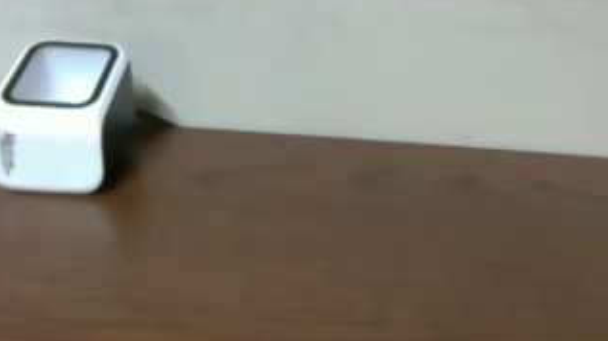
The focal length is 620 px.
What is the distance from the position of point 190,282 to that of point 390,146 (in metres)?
0.273

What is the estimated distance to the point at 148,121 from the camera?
0.645 meters

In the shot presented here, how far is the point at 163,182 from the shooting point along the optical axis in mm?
533

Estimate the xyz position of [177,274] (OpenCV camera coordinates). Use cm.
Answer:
(-8.1, 6.9, 41.6)

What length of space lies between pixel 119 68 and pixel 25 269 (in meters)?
0.193

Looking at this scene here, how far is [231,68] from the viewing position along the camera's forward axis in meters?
0.613

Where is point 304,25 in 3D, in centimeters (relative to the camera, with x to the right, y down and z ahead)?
(0.2, -13.1, 58.8)

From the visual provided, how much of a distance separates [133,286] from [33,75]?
223 millimetres

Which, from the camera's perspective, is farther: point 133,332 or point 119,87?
point 119,87

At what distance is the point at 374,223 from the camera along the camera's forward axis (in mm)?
478

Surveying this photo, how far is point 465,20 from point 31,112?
0.366 m

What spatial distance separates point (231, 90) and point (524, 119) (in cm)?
28.7

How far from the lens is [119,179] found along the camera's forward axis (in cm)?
53.8

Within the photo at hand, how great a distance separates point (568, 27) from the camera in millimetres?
557

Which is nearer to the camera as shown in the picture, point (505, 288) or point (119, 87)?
point (505, 288)

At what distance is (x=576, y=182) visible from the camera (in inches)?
21.57

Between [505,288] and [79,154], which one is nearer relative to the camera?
[505,288]

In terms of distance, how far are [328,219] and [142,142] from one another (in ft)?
0.704

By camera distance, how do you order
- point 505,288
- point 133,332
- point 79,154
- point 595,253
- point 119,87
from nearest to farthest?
point 133,332 → point 505,288 → point 595,253 → point 79,154 → point 119,87

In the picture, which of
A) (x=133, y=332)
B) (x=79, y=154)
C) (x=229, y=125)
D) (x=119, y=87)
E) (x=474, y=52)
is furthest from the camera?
(x=229, y=125)

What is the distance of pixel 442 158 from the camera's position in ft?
1.933

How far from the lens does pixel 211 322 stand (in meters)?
0.372

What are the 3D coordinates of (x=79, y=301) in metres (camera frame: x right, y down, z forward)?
(-0.135, 0.080, 0.391)
